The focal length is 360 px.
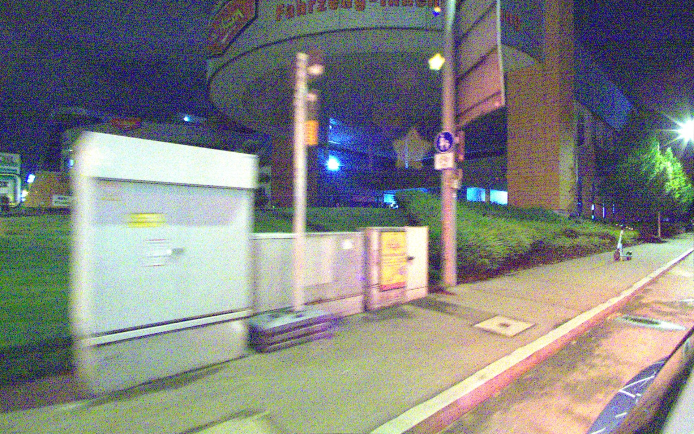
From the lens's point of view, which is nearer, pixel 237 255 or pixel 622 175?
pixel 237 255

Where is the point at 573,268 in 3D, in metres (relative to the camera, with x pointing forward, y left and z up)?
(9.78, -6.31, -1.46)

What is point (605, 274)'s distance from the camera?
29.0ft

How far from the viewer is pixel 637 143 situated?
27.3 m

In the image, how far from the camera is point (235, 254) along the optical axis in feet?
11.2

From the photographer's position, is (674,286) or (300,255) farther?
(674,286)

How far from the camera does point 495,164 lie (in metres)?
40.1

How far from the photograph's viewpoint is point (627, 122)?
28.6 metres

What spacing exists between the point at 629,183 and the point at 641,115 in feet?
16.8

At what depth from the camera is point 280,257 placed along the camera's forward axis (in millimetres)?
4186

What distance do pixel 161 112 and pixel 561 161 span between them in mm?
24894

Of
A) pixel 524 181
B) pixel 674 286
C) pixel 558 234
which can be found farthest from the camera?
pixel 524 181

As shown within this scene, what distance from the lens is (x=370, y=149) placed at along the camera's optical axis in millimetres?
53467

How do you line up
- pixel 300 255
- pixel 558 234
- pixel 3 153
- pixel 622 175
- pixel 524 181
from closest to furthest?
1. pixel 300 255
2. pixel 558 234
3. pixel 524 181
4. pixel 622 175
5. pixel 3 153

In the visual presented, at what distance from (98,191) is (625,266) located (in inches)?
504

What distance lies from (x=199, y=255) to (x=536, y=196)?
24716 millimetres

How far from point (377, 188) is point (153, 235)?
4915 cm

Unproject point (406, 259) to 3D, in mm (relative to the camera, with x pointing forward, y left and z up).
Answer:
(5752, -1020, -725)

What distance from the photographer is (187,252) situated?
10.2 ft

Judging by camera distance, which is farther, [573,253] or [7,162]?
[7,162]

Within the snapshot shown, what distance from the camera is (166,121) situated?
116 inches

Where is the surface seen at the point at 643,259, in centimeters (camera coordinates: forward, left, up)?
(1250, -1051, -157)

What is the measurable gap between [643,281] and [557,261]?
10.4ft
